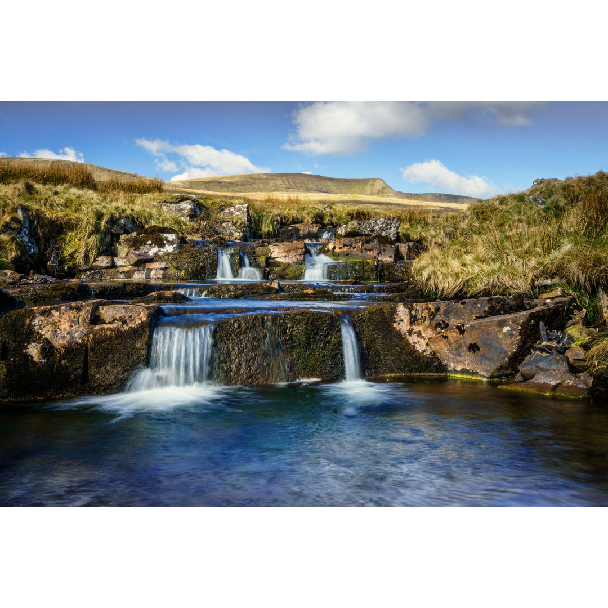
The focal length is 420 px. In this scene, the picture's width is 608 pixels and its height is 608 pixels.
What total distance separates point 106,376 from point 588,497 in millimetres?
4434

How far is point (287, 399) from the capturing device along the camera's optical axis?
440 cm

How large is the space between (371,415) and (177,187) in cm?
6583

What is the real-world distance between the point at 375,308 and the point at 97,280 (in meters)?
7.47

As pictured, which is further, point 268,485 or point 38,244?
point 38,244

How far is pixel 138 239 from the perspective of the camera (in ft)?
36.9

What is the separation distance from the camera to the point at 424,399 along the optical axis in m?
4.48

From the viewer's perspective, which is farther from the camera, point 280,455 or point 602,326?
point 602,326

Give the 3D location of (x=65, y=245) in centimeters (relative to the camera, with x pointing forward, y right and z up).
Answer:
(1088, -622, 153)

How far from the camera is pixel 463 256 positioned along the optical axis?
24.8 feet

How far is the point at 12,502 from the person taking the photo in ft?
8.14

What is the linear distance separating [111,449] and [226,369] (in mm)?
1857

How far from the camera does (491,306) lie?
553 cm

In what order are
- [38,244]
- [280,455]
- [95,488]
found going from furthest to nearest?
[38,244] > [280,455] > [95,488]

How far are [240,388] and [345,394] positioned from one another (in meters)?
1.20

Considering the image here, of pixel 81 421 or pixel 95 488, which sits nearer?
pixel 95 488

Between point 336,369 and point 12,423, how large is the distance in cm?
338

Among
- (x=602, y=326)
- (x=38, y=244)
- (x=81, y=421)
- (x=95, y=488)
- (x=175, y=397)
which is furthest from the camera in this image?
(x=38, y=244)

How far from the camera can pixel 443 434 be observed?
3.54 m

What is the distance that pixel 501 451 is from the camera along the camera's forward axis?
3176mm

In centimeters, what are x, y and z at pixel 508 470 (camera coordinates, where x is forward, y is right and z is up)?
(286, 140, -114)

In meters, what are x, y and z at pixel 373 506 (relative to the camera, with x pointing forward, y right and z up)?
(2.46, 0.41, -1.19)

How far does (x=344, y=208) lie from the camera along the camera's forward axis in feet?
70.2
